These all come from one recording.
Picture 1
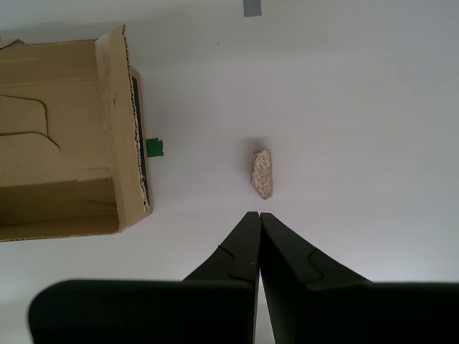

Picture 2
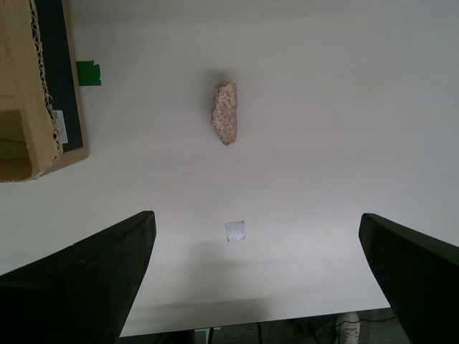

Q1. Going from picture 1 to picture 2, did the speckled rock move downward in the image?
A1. no

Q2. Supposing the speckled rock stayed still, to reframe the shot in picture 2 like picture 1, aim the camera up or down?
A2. up

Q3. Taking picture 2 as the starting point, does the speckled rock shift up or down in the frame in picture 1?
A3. down

